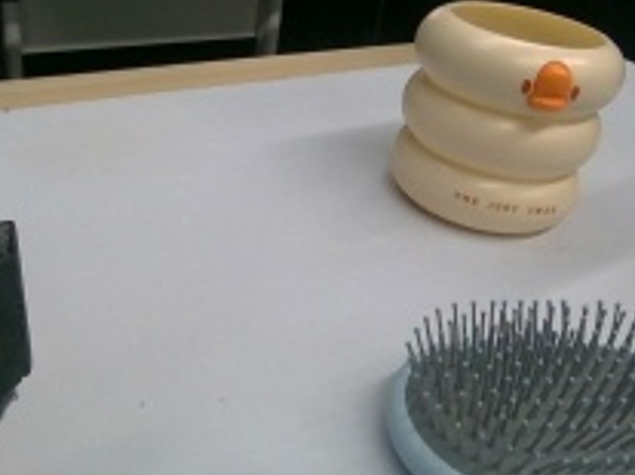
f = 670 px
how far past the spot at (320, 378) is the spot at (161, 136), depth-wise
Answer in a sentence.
The distance from the camera to the spot at (161, 136) minus the distance to the spot at (320, 378) comes out to 14.1 cm.

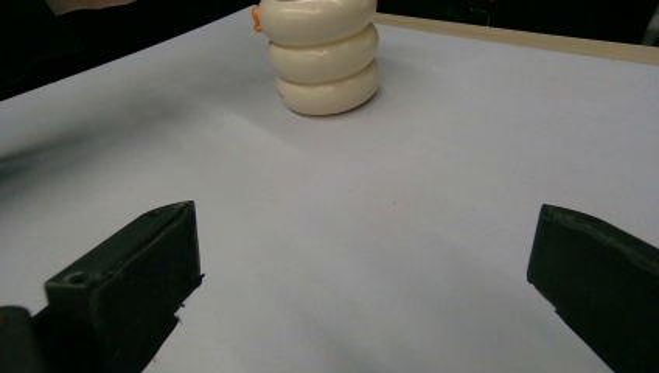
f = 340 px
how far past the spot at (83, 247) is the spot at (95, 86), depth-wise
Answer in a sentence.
The distance from the camera to the spot at (95, 86) minus the distance to the spot at (83, 247) comes out to 23.2 cm.

